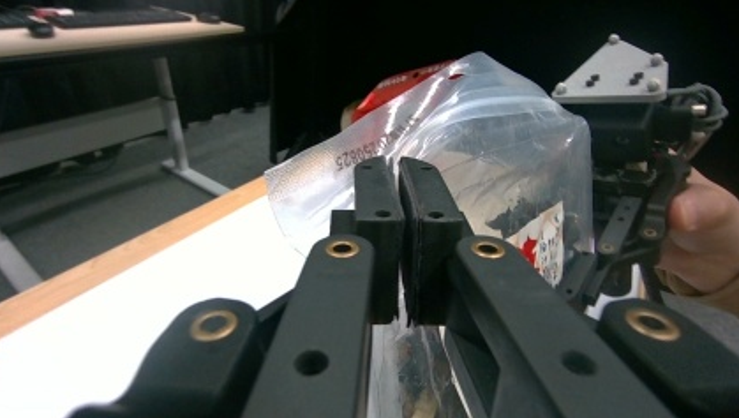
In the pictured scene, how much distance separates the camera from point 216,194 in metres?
1.77

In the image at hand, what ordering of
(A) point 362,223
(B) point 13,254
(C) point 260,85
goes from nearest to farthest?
(A) point 362,223, (B) point 13,254, (C) point 260,85

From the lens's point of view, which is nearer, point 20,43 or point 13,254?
point 20,43

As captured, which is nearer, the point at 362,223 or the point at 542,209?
the point at 362,223

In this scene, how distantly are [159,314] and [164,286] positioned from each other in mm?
41

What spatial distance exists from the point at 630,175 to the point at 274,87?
1480mm

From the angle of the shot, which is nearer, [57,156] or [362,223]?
[362,223]

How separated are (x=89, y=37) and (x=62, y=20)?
17.2cm

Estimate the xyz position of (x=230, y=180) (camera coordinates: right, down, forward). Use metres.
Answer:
(-0.697, -0.141, 1.909)

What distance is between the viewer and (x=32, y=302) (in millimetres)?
409

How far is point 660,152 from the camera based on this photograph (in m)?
0.23

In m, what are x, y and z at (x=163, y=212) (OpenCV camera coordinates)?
(-0.900, 0.015, 1.660)

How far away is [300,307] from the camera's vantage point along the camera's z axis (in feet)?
0.20

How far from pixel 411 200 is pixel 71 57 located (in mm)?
1212

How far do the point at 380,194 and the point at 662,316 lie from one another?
0.06 metres

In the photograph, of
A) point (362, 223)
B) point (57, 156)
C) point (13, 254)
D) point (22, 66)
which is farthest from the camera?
point (57, 156)

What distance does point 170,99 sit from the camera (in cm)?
173.3

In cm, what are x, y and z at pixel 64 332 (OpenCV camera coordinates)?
(-29.2, 11.8, 36.3)

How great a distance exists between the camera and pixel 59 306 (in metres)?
0.40

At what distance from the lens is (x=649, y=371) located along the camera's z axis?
0.176ft

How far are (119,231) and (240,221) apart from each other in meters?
1.30

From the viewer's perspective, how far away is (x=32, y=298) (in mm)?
413

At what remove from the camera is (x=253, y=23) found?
1.46 metres
